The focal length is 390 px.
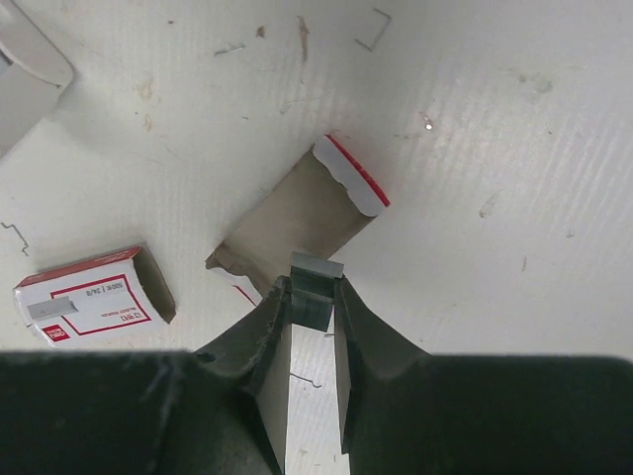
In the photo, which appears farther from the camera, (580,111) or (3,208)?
(3,208)

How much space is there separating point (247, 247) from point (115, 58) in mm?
94

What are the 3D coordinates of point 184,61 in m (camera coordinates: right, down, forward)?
(-0.053, -0.070, 0.151)

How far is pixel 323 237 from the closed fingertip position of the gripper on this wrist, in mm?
28

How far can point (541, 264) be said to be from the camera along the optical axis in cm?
16.2

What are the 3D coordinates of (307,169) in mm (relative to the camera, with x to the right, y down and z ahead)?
(-5, -29, 160)

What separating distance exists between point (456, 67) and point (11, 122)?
0.490 feet

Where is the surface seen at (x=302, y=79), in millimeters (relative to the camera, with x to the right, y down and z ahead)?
(-6, -62, 148)

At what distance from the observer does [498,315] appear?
0.173 m

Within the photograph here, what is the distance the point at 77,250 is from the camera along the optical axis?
18.9 cm

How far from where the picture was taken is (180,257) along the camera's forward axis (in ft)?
0.600

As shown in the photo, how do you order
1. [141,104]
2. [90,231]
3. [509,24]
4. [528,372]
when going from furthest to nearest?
[90,231] > [141,104] > [509,24] > [528,372]

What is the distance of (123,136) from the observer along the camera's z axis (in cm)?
16.5

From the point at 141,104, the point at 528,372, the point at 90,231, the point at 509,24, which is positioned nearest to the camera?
the point at 528,372

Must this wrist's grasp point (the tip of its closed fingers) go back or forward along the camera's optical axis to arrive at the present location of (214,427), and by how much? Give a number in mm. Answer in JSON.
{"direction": "back", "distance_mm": 106}

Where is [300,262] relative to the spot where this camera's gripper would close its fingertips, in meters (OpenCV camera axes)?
(-0.006, -0.009, 0.001)

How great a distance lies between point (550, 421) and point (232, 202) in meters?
0.153

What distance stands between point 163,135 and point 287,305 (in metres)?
0.099

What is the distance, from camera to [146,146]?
0.542 ft

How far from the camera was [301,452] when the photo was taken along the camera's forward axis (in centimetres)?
21.9

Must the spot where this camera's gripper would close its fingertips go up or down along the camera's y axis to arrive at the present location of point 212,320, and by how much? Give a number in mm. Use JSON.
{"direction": "down", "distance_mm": 22}

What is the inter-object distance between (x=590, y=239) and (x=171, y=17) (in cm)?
18.8

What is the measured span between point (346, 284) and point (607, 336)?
0.127 metres

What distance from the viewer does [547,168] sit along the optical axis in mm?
148

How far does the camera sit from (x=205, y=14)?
14.4 cm

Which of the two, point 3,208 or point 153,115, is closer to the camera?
point 153,115
